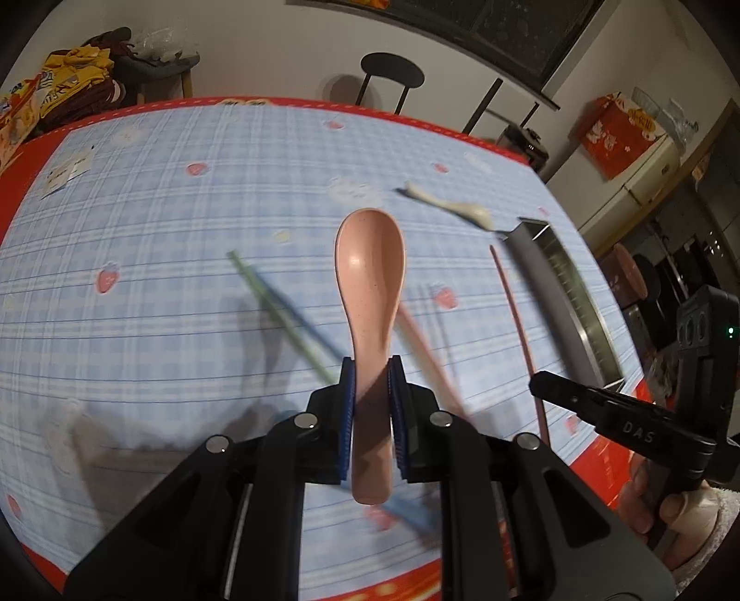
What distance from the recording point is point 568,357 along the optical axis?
11.82 inches

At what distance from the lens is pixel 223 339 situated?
0.187 metres

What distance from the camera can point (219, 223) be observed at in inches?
9.14

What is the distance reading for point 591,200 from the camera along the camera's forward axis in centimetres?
131.6

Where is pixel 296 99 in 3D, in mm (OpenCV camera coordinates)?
(-129, -347, 402)

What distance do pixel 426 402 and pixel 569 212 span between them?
6.608 ft

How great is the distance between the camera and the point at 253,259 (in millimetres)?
227

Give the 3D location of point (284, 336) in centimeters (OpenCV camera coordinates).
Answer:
(-6.4, 3.0, 20.5)

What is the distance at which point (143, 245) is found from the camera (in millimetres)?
193

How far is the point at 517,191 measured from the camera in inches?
19.49

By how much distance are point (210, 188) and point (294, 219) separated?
3.97 inches

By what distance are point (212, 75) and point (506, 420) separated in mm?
1323

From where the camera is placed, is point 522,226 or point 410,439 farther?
point 522,226

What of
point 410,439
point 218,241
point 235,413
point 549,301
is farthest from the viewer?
point 549,301

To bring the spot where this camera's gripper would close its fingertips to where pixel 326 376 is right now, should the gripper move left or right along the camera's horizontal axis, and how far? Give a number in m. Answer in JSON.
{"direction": "left", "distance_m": 0.032}

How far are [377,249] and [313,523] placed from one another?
0.180 metres

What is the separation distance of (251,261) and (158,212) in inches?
4.72

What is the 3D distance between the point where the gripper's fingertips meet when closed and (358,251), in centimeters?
5.9

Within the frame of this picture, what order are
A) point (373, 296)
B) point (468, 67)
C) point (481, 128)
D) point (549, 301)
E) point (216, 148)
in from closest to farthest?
point (373, 296)
point (216, 148)
point (549, 301)
point (468, 67)
point (481, 128)

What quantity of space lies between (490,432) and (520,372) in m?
0.080

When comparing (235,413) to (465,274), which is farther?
(465,274)

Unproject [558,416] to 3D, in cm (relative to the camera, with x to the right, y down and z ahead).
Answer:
(21.6, 13.7, 25.3)

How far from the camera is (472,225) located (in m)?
0.361

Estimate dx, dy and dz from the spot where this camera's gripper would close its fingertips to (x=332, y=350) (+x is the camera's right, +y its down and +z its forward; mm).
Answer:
(-28, 6, 82)

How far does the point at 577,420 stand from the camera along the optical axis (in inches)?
10.21

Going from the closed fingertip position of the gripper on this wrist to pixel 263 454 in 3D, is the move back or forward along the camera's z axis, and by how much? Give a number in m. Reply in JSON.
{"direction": "back", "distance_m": 0.073}

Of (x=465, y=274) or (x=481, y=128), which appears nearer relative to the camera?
(x=465, y=274)
